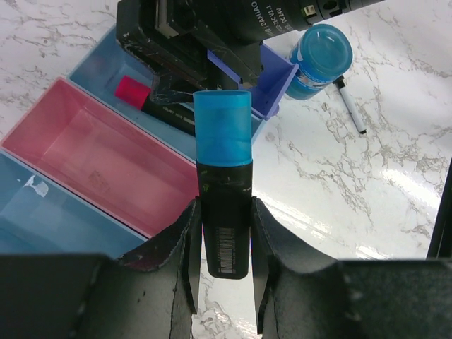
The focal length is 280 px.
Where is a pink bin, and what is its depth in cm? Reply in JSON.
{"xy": [71, 138], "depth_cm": 29.0}
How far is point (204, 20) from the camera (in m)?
0.12
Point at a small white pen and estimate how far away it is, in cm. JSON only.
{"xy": [357, 121], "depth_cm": 38.5}
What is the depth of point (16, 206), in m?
0.27
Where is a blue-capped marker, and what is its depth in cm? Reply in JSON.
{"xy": [222, 111], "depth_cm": 11.9}
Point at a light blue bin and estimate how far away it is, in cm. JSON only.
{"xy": [44, 219], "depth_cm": 27.4}
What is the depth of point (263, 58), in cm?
30.4
